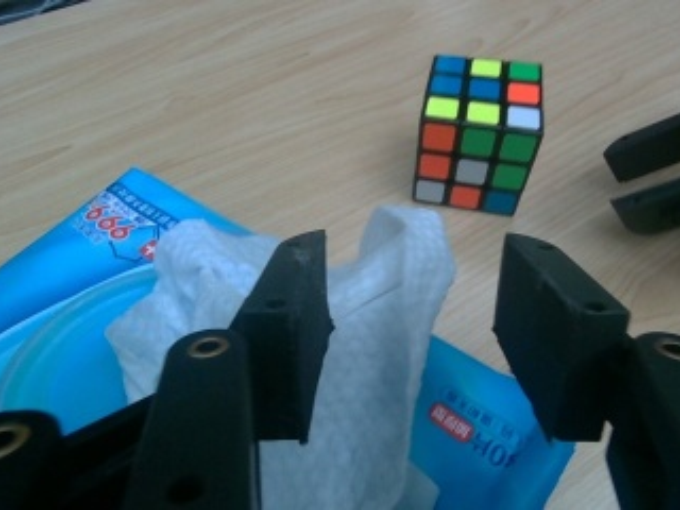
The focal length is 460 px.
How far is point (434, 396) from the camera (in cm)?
14.6
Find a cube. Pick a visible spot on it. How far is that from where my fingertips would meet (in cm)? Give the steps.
Where the fingertips would meet: at (411, 286), depth: about 11.4 cm
Cube: at (483, 111), depth: about 21.2 cm
Ahead = object depth - fingertip depth = 21.2 - 11.4 = 9.8 cm
Right of the fingertips: about 4.2 cm
Down from the fingertips: about -7.4 cm
Distance = sqrt(ahead^2 + right^2 + down^2) = sqrt(9.8^2 + 4.2^2 + (-7.4)^2) = 13.0 cm
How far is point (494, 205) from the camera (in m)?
0.244
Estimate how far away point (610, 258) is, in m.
0.232
